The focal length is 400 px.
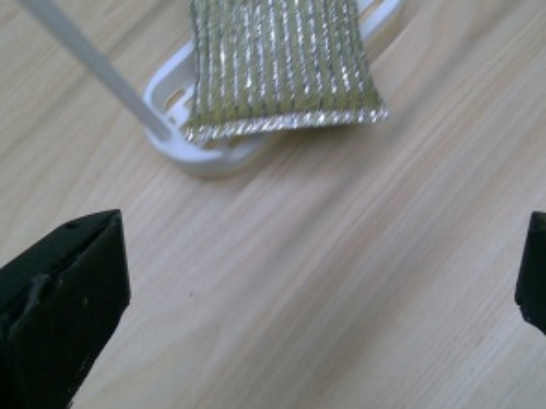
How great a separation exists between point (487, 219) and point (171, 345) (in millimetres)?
166

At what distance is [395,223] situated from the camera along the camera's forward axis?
19.6 cm

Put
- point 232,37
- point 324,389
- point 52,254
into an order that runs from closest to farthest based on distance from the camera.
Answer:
point 52,254, point 324,389, point 232,37

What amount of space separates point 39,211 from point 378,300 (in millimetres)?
191

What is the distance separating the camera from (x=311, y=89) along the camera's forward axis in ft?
0.617

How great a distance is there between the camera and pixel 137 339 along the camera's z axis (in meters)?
0.203

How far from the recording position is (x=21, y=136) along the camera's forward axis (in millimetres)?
246

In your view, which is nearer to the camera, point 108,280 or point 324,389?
point 108,280

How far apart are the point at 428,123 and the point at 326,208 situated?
0.070 meters

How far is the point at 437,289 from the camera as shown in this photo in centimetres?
18.5

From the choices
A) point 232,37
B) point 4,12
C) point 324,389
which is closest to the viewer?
point 324,389

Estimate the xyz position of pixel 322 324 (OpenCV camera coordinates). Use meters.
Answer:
(0.024, 0.057, 0.190)

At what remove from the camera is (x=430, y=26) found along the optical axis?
0.723 feet

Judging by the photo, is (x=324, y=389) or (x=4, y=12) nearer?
(x=324, y=389)

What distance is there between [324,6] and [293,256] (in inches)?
5.05

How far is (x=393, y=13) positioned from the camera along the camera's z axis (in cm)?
21.3

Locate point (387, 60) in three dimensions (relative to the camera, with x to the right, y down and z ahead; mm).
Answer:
(64, -80, 219)

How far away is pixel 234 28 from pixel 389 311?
0.160m

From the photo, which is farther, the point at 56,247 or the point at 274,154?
the point at 274,154

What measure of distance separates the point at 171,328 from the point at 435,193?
0.485 feet

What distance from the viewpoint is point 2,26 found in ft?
0.893

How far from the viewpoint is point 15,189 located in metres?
0.237

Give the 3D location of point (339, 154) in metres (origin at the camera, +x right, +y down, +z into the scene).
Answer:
(0.035, -0.026, 0.210)
